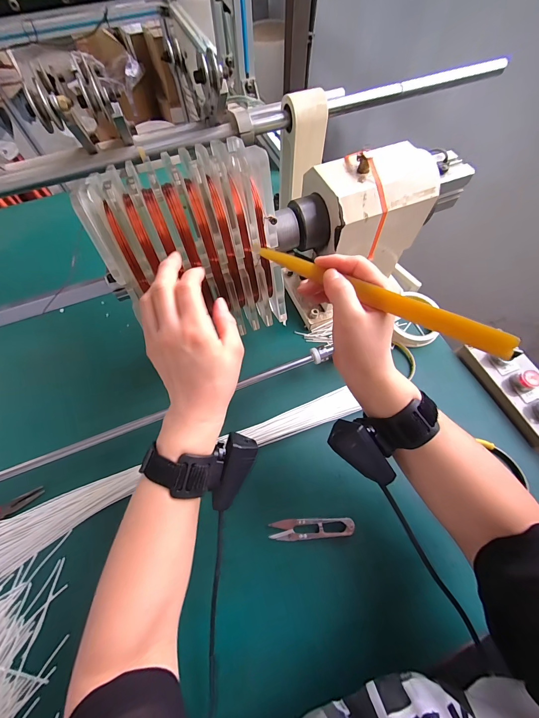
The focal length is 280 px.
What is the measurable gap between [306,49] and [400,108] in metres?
0.999

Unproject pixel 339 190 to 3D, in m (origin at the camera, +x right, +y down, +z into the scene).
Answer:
(0.076, -0.184, 0.308)

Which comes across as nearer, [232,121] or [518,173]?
[232,121]

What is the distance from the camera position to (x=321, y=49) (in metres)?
1.122

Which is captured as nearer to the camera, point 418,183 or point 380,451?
point 380,451

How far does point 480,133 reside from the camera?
921 mm

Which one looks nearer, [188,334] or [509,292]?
[188,334]

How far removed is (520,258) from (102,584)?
4.313 ft

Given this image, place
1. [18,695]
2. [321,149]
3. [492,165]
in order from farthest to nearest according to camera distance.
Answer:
[492,165], [321,149], [18,695]

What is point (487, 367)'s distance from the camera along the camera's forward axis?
43.3cm

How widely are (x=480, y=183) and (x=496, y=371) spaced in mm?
916

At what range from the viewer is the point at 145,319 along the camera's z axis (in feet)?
0.778

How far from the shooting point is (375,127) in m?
1.210

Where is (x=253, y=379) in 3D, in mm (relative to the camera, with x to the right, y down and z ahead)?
(-22, 28, 398)

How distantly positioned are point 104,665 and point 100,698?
16mm

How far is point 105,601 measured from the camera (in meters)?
0.214

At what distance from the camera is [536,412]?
399 millimetres

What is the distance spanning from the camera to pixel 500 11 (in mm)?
707

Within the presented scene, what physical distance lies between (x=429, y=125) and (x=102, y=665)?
1573 mm

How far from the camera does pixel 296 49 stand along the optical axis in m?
0.395

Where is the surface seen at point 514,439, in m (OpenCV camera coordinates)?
(0.350, 0.114, 0.402)

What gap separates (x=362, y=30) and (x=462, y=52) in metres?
0.405

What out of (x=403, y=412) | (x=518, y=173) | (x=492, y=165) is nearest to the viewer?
(x=403, y=412)
